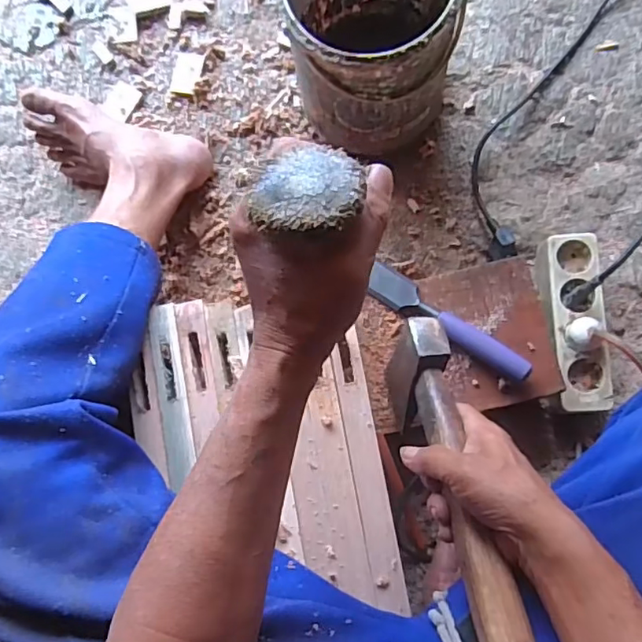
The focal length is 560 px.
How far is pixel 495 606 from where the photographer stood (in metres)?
0.364

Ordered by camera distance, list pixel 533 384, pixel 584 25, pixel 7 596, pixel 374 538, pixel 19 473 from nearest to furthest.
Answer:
pixel 7 596 → pixel 19 473 → pixel 374 538 → pixel 533 384 → pixel 584 25

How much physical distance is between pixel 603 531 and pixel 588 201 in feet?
1.423

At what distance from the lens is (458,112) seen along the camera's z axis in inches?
28.46

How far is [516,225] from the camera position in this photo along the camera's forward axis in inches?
27.09

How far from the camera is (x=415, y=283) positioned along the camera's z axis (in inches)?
24.29

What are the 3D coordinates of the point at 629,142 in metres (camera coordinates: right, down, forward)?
(0.369, -0.210, 0.699)

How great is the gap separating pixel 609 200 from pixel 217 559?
621 millimetres

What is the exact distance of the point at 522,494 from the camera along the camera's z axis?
375 mm

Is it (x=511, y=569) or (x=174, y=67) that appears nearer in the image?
(x=511, y=569)

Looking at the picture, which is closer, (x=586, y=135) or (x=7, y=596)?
(x=7, y=596)

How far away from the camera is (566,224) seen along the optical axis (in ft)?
2.256

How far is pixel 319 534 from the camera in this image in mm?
501

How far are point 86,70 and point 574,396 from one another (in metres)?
0.741

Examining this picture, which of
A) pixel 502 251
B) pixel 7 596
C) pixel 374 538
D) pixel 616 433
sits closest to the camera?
pixel 7 596

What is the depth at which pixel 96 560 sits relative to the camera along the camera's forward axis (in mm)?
374

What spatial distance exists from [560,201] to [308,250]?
515mm

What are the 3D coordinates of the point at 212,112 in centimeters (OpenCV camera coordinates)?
(-14.3, -26.9, 74.7)

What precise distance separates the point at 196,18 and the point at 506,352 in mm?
599

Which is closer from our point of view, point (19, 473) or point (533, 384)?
point (19, 473)

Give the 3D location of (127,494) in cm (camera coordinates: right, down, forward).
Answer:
(-15.0, 13.5, 41.6)

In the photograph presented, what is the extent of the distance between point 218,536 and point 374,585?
24.4 cm

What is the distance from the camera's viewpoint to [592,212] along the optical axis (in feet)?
2.253
